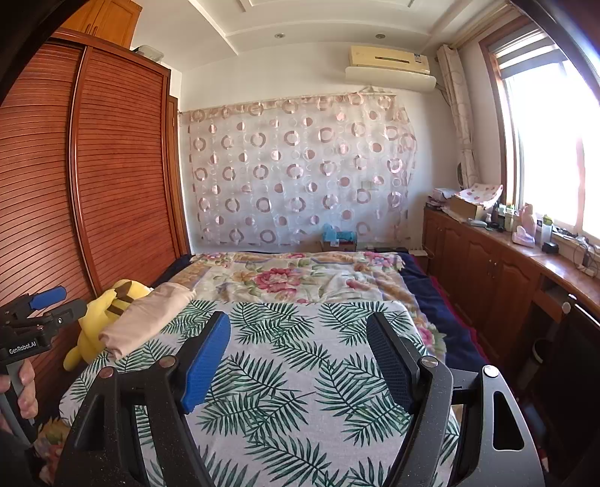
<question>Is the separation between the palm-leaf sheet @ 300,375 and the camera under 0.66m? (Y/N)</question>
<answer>Y</answer>
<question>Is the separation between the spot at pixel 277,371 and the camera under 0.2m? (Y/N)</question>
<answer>N</answer>
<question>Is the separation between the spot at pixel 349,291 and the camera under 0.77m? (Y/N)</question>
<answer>N</answer>
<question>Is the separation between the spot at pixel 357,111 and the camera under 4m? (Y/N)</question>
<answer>Y</answer>
